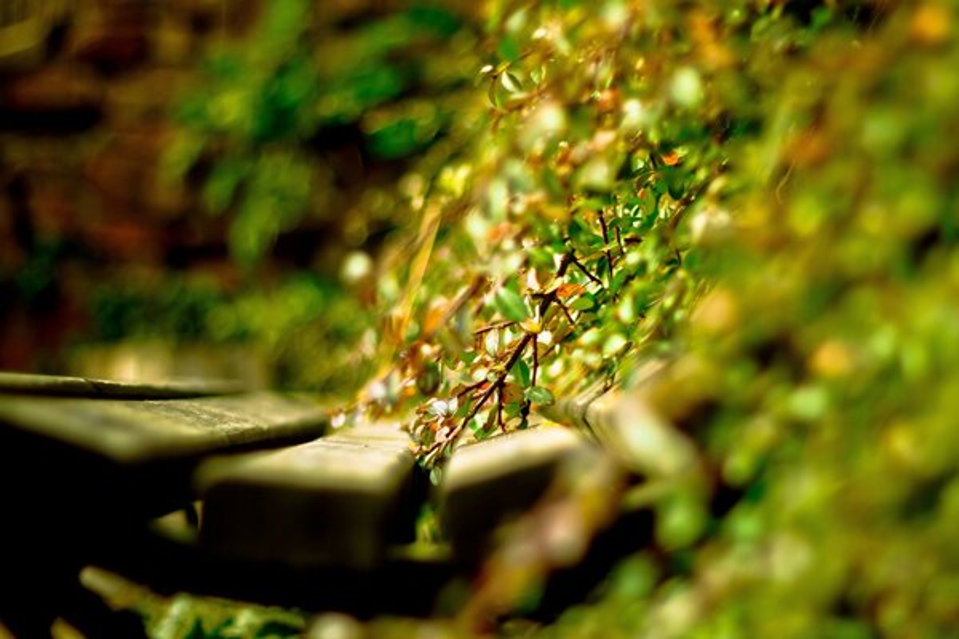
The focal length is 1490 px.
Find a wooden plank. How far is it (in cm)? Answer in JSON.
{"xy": [315, 500], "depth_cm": 51.3}
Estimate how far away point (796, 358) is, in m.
0.485
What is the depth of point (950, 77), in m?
0.441
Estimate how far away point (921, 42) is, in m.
0.458
